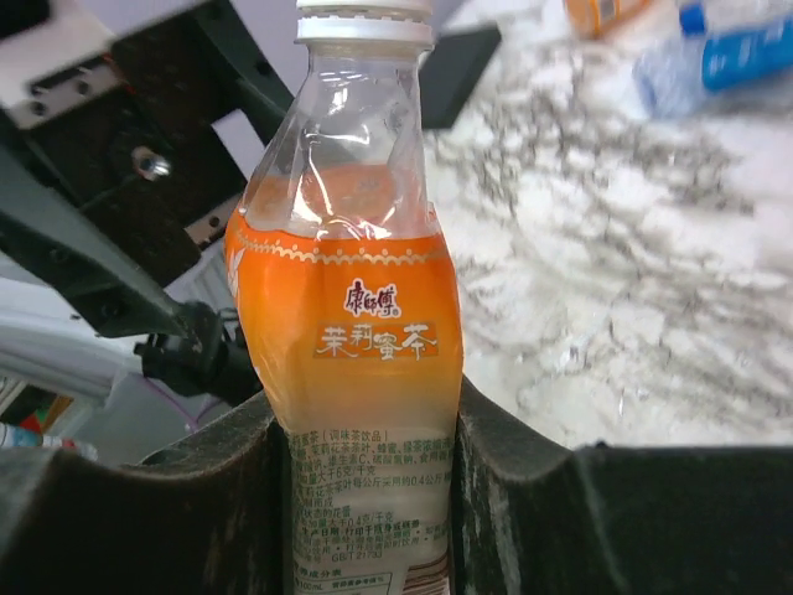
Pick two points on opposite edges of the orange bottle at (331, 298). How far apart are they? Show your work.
Actual size ≈ 4.2 cm
Endpoints: (238, 307), (455, 287)
Apparent size = sqrt((455 - 238)^2 + (307 - 287)^2) = 218 px
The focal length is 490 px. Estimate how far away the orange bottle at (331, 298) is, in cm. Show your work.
Depth = focal length * actual size / apparent size = 490 * 4.2 / 218 = 9.4 cm
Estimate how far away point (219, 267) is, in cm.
77.3
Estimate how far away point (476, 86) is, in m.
0.630
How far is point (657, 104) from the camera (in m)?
0.434
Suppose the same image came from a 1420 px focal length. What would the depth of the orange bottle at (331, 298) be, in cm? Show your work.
Depth = focal length * actual size / apparent size = 1420 * 4.2 / 218 = 27.4 cm
